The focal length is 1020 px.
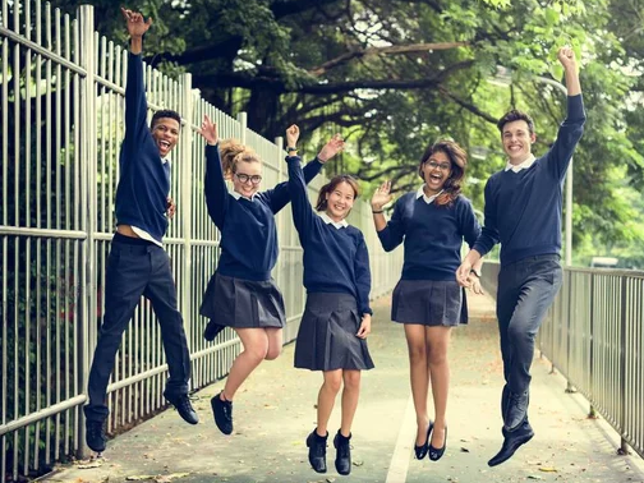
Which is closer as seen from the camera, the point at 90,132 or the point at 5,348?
the point at 5,348

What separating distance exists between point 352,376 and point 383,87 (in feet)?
46.1

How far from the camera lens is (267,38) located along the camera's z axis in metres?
15.8

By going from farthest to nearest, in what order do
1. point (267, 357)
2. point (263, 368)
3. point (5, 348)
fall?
1. point (263, 368)
2. point (267, 357)
3. point (5, 348)

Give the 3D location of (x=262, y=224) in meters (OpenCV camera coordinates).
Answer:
(-0.38, -0.11, 6.57)

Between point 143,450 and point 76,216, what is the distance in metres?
1.78

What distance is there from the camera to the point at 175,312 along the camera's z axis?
21.2ft

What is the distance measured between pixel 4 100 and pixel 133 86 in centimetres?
75

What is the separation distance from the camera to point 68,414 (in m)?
6.73

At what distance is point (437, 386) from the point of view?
21.5 ft

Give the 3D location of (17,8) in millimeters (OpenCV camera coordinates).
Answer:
(-1736, -1328, 5821)

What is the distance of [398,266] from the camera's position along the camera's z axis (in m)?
57.9

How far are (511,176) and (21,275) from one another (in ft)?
9.85

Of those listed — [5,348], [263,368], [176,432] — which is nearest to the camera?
[5,348]

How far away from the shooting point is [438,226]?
251 inches

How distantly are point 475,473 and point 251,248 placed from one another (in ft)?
6.86

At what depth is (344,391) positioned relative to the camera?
6282mm

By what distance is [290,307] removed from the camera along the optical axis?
51.7 feet

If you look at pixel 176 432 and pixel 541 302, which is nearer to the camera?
pixel 541 302

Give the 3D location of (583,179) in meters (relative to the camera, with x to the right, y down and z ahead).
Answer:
(5.92, -1.40, 23.15)

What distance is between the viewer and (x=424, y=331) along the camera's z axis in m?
6.54

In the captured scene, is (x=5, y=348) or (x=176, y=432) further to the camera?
(x=176, y=432)

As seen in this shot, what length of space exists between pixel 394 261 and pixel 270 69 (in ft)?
120
